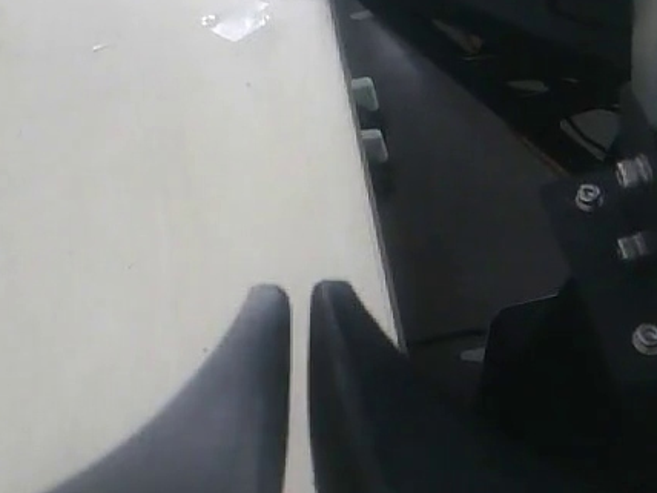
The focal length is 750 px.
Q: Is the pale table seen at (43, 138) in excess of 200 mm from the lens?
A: Yes
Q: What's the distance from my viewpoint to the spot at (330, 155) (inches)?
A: 12.4
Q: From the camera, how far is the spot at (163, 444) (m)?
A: 0.073
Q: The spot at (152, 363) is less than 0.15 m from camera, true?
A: No
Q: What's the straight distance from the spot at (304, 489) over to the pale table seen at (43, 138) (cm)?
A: 22.1
